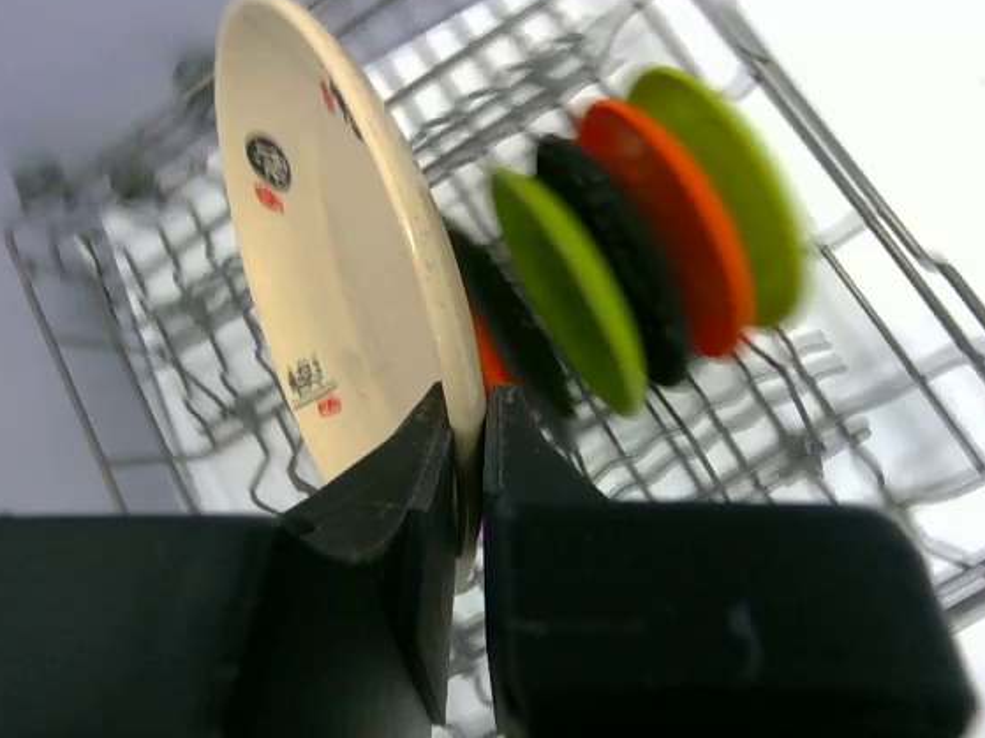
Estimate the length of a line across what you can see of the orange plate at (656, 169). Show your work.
True span ≈ 11.8 cm
Opposite edges: (608, 99), (741, 331)
Apparent span = √((741 - 608)² + (331 - 99)²) = 267 px
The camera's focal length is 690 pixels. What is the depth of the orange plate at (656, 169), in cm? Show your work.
Depth = focal length × true span / apparent span = 690 × 11.8 / 267 = 30.5 cm
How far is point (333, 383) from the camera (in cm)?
21.5
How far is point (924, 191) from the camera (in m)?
0.386
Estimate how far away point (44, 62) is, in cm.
35.8
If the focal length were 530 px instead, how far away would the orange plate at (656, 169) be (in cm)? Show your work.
Depth = focal length × true span / apparent span = 530 × 11.8 / 267 = 23.4 cm
